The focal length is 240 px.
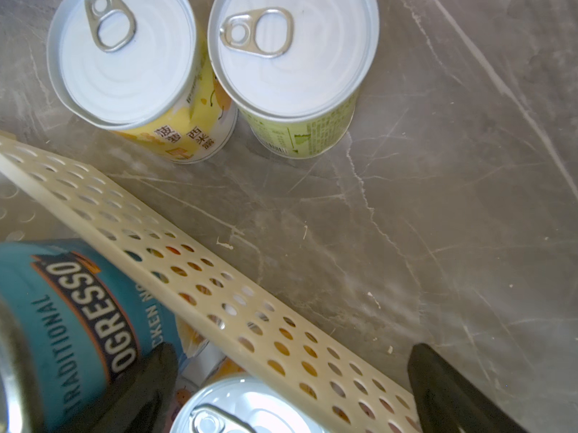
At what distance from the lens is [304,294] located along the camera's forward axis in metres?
0.165

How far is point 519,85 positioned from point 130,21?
0.225m

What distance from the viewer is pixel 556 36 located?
0.156 metres

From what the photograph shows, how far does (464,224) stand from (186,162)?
0.190 meters

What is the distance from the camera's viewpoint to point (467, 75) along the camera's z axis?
0.160 m

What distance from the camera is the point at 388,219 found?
161 mm

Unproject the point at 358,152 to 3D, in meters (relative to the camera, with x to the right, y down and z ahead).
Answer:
(0.047, -0.040, 0.165)

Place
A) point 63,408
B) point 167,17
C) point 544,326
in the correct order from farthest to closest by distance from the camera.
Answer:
point 544,326 → point 167,17 → point 63,408

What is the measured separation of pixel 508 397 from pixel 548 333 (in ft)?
0.147

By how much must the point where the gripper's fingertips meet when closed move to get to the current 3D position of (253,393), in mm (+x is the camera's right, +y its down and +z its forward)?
(-15, 19, 7)

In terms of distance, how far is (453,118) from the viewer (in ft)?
0.524

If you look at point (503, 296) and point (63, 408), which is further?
point (503, 296)

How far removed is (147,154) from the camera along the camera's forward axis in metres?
0.179

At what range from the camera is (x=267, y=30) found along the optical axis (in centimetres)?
11.0

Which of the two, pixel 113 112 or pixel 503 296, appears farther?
pixel 503 296

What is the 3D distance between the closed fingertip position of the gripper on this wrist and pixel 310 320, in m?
0.072

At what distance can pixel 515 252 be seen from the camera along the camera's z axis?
0.504ft

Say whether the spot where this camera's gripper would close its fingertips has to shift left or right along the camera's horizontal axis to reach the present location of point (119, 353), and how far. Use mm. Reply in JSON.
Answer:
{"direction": "left", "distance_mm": 52}

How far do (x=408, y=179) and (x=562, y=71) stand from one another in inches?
4.43

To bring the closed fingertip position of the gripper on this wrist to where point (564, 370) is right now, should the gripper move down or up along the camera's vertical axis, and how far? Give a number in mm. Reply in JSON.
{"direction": "down", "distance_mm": 37}

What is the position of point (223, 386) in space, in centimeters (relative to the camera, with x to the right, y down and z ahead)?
(-2.8, 6.7, 10.3)

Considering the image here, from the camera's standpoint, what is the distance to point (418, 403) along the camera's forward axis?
0.089 meters

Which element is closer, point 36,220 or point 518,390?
point 518,390

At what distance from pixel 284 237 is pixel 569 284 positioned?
0.178 m

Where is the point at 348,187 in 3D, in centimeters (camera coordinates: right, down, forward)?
(4.0, -1.8, 16.5)

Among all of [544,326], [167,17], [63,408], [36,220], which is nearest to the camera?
[63,408]

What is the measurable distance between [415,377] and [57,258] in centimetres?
13.1
